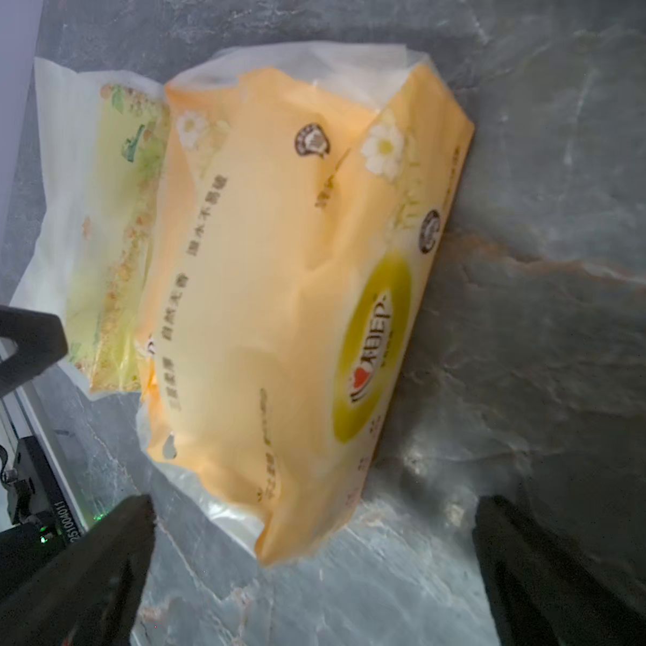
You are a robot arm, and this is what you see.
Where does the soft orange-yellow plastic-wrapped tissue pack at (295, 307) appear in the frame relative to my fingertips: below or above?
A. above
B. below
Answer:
A
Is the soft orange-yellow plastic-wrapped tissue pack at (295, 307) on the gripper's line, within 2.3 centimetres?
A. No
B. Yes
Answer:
A
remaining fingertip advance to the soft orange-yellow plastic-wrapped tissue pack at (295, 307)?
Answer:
0.008 metres
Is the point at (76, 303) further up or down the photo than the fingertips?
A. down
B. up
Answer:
B
